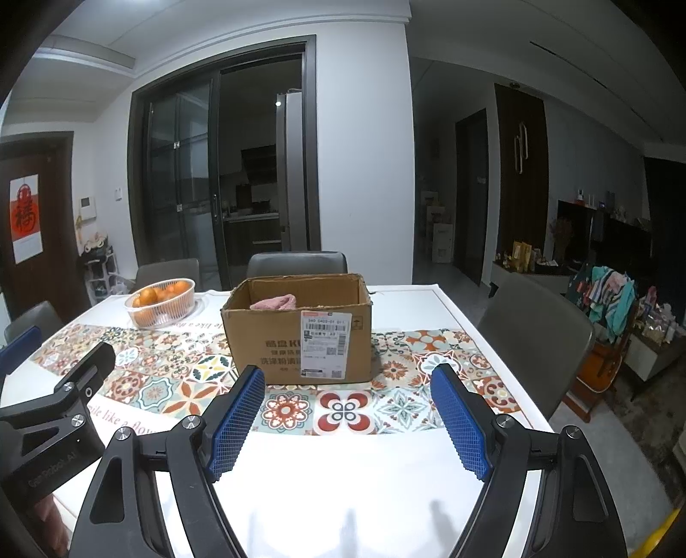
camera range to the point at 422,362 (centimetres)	48.6
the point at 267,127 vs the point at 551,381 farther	point at 267,127
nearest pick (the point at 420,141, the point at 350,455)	point at 350,455
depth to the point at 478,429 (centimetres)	7.0
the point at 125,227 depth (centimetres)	155.1
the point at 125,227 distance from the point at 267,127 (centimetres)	245.2
